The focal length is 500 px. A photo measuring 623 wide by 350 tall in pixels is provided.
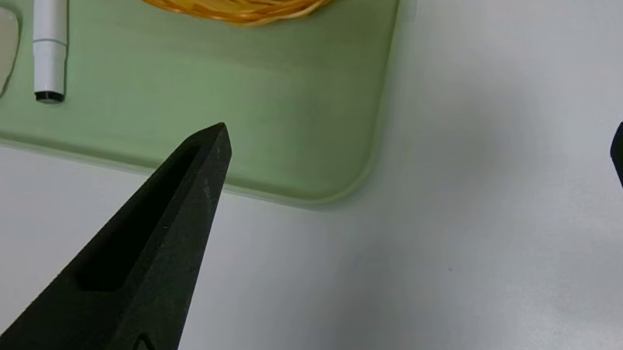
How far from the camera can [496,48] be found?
0.252 m

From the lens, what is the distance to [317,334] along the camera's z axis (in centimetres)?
27.1

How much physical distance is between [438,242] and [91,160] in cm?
21.4

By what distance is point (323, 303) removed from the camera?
0.892 feet

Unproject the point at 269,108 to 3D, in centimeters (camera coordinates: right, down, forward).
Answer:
(-2.3, -3.8, 28.9)

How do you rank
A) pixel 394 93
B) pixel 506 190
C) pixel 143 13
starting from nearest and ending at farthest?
pixel 506 190
pixel 394 93
pixel 143 13

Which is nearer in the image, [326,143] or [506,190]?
[506,190]

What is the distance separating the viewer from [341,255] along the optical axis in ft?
0.888

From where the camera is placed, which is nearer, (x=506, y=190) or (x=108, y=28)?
(x=506, y=190)

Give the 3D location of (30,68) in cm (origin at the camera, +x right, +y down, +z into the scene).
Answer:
(-17.9, -6.9, 34.5)

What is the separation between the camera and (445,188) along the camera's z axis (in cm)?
25.5

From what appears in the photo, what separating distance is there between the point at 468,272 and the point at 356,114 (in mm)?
102

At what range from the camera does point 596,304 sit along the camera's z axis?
22.7cm

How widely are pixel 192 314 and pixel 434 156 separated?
163 mm

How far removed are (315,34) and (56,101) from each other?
0.170m

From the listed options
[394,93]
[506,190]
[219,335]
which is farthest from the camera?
[219,335]

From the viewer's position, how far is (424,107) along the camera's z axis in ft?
0.860

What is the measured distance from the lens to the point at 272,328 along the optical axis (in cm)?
28.0

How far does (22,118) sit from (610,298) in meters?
0.360

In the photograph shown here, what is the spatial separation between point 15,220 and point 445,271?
0.883 feet

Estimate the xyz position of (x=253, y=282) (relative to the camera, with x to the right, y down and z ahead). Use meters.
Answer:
(-0.031, 0.059, 0.286)

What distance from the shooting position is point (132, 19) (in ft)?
1.059

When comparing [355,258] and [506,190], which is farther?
[355,258]
